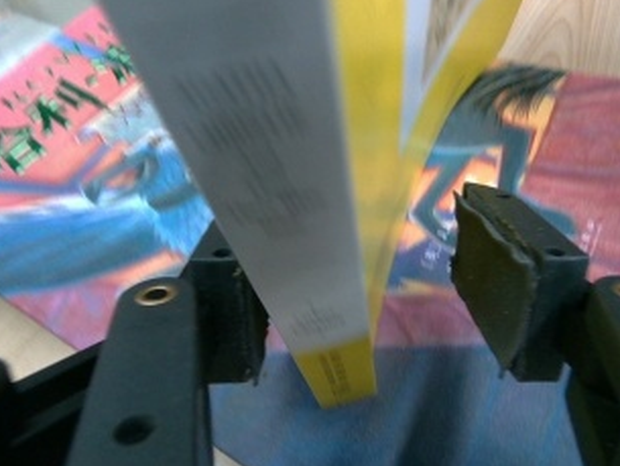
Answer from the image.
The top flat book seen at (568, 139) is how far from the camera?
a: 14 cm
b: 24 cm
c: 41 cm
Answer: a
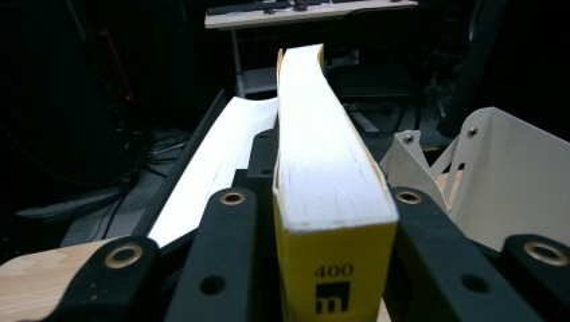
The yellow book seen at (332, 222) is how far from the camera?
a: 13 cm
b: 6 cm
c: 4 cm
d: 8 cm
Answer: b
